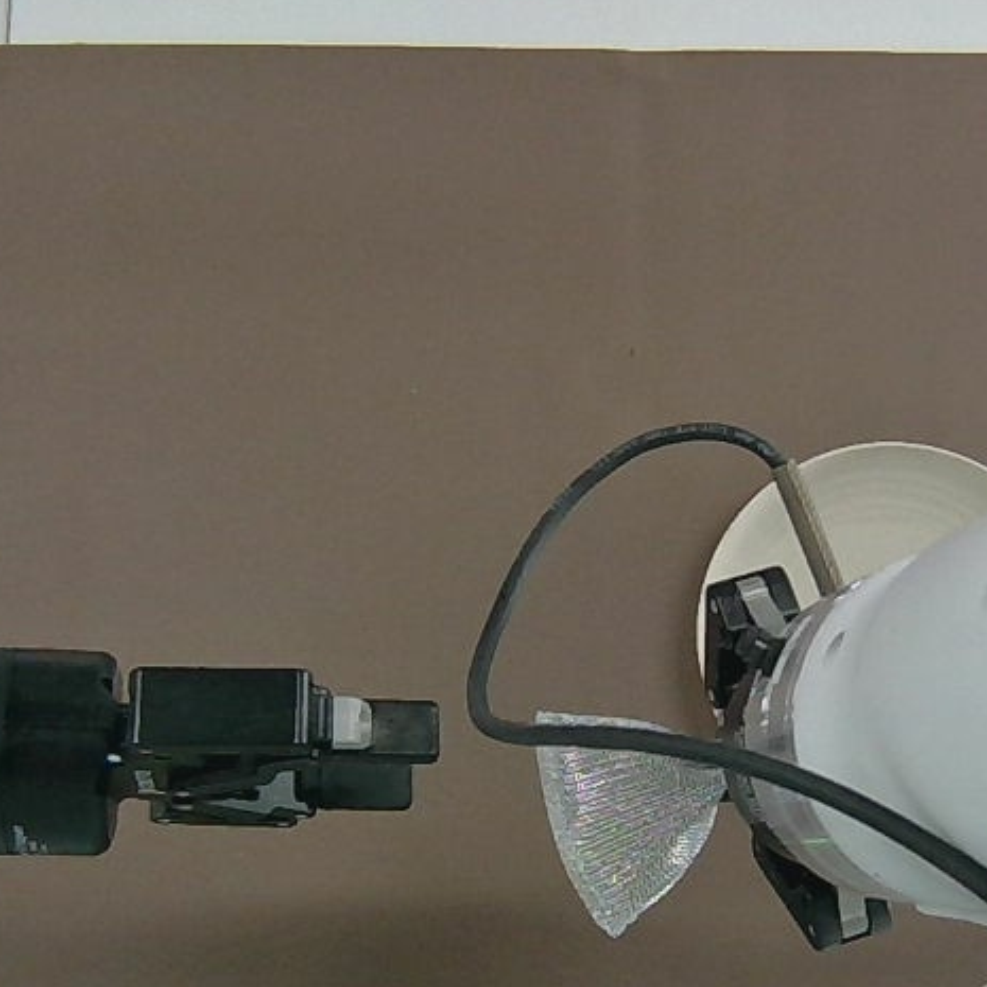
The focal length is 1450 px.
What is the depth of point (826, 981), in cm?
83.7
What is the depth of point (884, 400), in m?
0.878
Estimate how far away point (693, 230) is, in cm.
88.8
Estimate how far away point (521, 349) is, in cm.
88.2
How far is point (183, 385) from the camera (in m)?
0.881
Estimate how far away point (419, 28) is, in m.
0.903
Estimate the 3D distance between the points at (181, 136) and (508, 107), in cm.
20.1
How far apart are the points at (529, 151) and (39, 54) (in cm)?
30.6
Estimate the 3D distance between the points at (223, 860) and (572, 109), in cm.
50.1
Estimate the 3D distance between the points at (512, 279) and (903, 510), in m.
0.275
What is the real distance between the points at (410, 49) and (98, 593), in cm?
38.2
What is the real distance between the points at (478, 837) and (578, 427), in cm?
25.2
